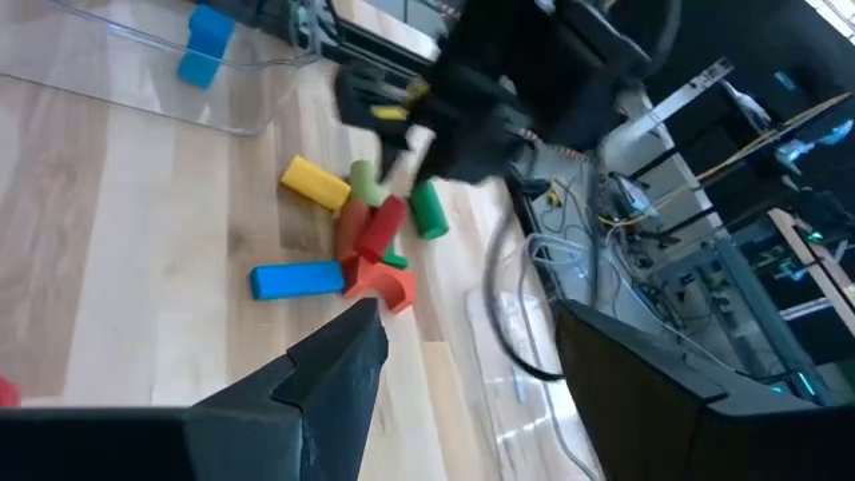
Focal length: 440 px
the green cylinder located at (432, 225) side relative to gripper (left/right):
left
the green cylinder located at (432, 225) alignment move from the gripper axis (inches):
left: 0.6, down: 3.7
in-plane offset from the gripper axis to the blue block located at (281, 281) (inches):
left: 5.2, down: 3.7
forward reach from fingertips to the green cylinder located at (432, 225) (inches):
14.2
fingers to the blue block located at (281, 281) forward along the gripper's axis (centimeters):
21.8
